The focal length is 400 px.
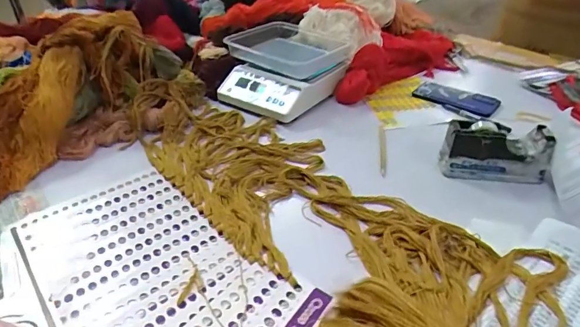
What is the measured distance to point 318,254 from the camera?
2.210 ft

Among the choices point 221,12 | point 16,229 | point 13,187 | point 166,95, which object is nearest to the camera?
point 16,229

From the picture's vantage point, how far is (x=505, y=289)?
0.459 metres

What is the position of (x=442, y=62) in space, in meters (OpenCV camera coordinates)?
(0.365, -0.241, 0.967)

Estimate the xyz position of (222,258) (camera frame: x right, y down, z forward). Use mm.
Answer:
(-84, 118, 505)

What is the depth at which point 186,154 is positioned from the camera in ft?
2.282

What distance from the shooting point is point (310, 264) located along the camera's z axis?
0.681 metres

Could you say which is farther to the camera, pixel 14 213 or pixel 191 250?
pixel 14 213

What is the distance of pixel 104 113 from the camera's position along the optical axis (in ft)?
2.484

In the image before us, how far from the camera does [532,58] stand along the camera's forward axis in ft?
3.410

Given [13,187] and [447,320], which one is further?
[13,187]

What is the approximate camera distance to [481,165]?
61.5cm

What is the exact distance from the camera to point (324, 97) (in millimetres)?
845

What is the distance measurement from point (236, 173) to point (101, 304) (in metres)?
0.262

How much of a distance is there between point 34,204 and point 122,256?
7.81 inches

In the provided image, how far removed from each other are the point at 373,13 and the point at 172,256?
824 mm

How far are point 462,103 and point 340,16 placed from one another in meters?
0.363

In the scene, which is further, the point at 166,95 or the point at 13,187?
the point at 166,95

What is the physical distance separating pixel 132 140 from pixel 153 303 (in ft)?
1.232

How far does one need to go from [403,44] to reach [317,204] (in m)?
0.624

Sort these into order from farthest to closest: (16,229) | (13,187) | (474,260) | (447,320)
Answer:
(13,187), (16,229), (474,260), (447,320)

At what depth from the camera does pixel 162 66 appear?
2.672 feet

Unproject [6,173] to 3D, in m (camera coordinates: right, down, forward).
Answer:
(-0.440, 0.016, 0.629)
